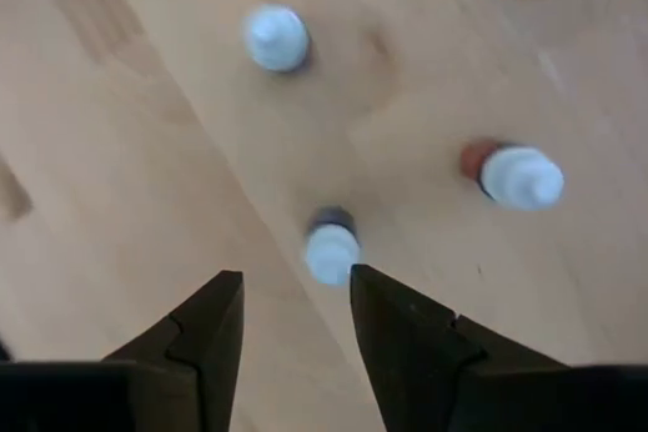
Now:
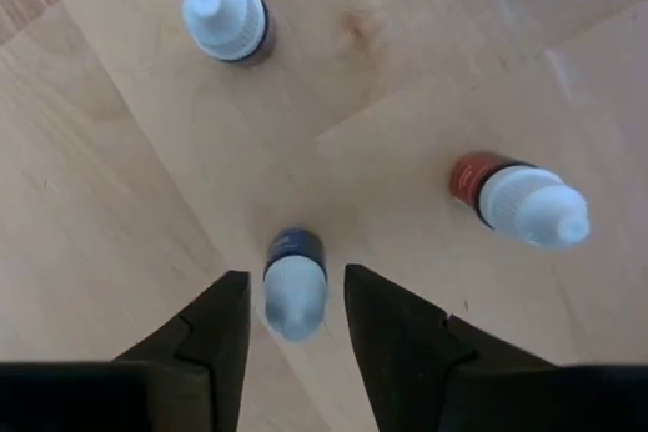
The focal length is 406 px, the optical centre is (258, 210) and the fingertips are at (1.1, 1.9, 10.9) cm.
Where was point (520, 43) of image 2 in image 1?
[517, 49]
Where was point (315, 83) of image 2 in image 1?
[345, 86]
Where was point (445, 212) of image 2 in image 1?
[457, 190]
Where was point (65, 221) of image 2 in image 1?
[142, 204]
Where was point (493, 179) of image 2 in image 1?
[491, 158]
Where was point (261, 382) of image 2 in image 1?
[296, 336]
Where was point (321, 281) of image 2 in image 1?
[354, 246]
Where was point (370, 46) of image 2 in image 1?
[390, 55]
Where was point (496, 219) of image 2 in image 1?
[494, 190]
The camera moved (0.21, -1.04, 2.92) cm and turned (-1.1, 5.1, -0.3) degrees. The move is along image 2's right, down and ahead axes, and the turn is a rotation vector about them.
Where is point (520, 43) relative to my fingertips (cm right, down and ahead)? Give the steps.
In image 1: (517, 49)
Lens distortion: small
Without the rotation = (517, 49) rotated by (1.1, -5.1, 0.3) degrees = (471, 50)
Shift in x = 471 - 520 = -49 px
Pixels from centre = 471 - 258 = 213 px
Depth = (focal length * move right - pixels from centre * move ahead) / shift = (406 * 0.21 - 213 * 2.92) / (-49) = (85.26 - 621.96) / (-49) = -536.7 / (-49) = 11.0 cm
Right of the camera = (x - centre x) * depth / focal length = (520 - 258) * 11.0 / 406 = 7.1 cm
Down from the camera = (y - centre y) * depth / focal length = (43 - 210) * 11.0 / 406 = -4.5 cm
From the fingertips = (right, down, depth) - fingertips = (7.1, -4.5, 11.0) - (1.1, 1.9, 10.9) = (6.0, -6.4, 0.1) cm
Would closing now pinch that exact spot? no
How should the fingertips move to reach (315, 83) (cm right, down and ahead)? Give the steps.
In image 1: (345, 86)
Lens distortion: small
Without the rotation = (345, 86) rotated by (1.1, -5.1, 0.3) degrees = (309, 80)
Shift in x = 309 - 315 = -6 px, too small to triangulate
Depth ≈ 12.0 cm
Right of the camera = (x - centre x) * depth / focal length = (315 - 258) * 12.0 / 406 = 1.7 cm
Down from the camera = (y - centre y) * depth / focal length = (83 - 210) * 12.0 / 406 = -3.8 cm
From the fingertips = (right, down, depth) - fingertips = (1.7, -3.8, 12.0) - (1.1, 1.9, 10.9) = (0.6, -5.7, 1.1) cm
Would closing now pinch that exact spot? no
